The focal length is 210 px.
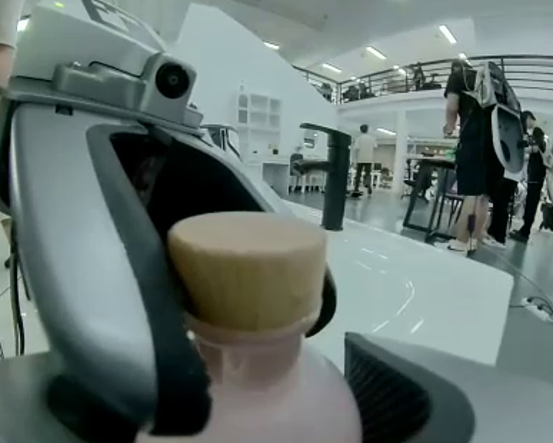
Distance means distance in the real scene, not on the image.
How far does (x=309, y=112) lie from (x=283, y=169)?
181.9 centimetres

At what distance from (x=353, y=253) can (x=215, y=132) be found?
2.648m

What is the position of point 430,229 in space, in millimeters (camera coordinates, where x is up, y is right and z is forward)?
(-66, 1513, 1915)

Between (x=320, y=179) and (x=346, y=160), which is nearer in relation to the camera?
(x=346, y=160)

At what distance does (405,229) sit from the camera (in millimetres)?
2316

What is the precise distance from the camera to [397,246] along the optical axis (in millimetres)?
350

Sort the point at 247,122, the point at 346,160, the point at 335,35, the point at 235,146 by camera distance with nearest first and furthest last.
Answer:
1. the point at 346,160
2. the point at 235,146
3. the point at 247,122
4. the point at 335,35

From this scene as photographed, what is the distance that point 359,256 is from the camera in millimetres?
328

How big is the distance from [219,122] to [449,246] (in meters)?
3.703

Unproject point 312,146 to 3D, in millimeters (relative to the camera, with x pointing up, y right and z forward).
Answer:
(1847, 899, 5201)

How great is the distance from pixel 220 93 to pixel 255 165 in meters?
1.456

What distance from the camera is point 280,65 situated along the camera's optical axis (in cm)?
425.7

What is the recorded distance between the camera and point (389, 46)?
5.775 metres

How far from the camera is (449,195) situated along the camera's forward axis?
2.229 meters

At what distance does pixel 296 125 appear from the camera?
4.775m

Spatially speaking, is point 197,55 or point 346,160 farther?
point 197,55

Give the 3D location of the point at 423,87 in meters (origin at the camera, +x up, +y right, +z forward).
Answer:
(3.707, 4.177, 4.989)

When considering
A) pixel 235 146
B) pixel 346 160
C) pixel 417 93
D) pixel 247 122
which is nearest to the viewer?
pixel 346 160

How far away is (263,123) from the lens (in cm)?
419.7

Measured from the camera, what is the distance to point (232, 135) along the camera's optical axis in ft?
9.008

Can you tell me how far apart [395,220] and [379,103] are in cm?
489.0

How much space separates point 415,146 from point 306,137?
12.315 ft
